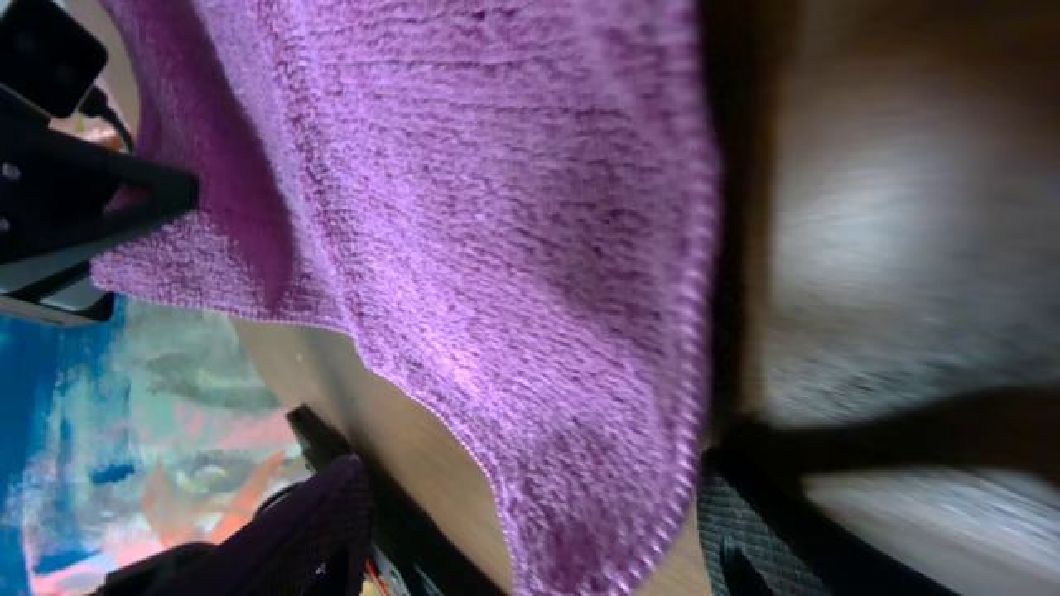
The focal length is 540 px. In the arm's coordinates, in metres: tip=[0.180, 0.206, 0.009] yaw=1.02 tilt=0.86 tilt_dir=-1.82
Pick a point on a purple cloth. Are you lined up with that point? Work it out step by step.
Purple cloth: pixel (448, 149)
Going straight down, the gripper lands at: (613, 420)
Offset right in the image ≈ -0.052 m
Offset up in the image ≈ 0.041 m
Image right, in the arm's axes = (cos(yaw), sin(yaw)) = (cos(1.02), sin(1.02)) = (0.523, 0.852)
Image up, in the arm's axes = (-sin(yaw), cos(yaw)) = (-0.852, 0.523)
Move = offset right × image right + offset up × image up = -0.052 × (0.523, 0.852) + 0.041 × (-0.852, 0.523) = (-0.062, -0.023) m
Goal = tip + move = (0.180, 0.206) + (-0.062, -0.023) = (0.118, 0.183) m
Distance to move = √((-0.062)² + (-0.023)²) = 0.066 m
Lined up (within 0.02 m)? 0.066 ≥ 0.02, so no
